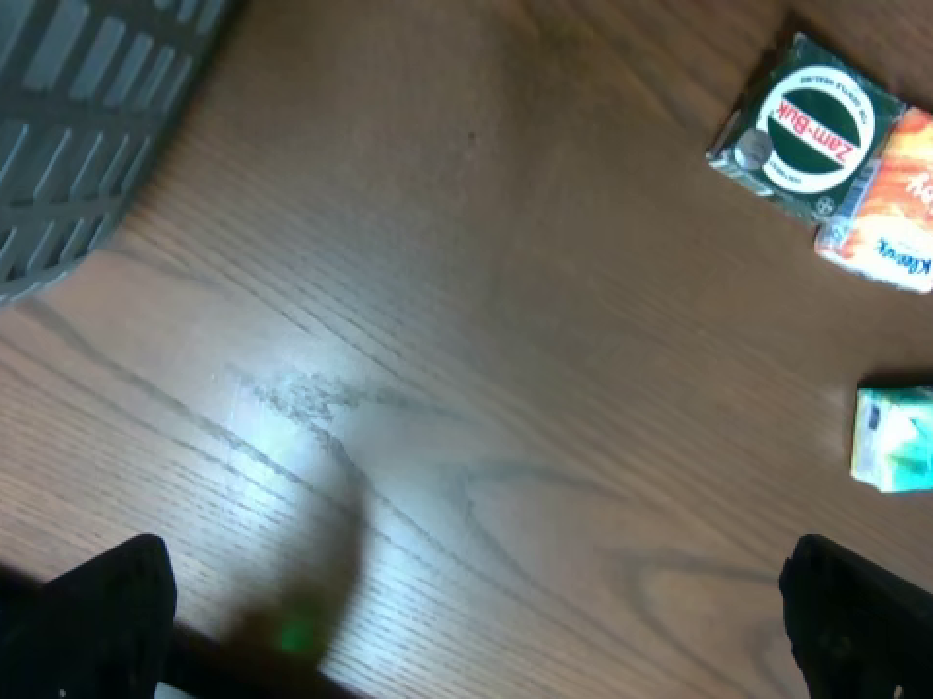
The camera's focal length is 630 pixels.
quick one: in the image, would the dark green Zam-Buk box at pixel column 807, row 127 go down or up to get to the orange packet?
down
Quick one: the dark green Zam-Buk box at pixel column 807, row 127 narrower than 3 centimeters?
no
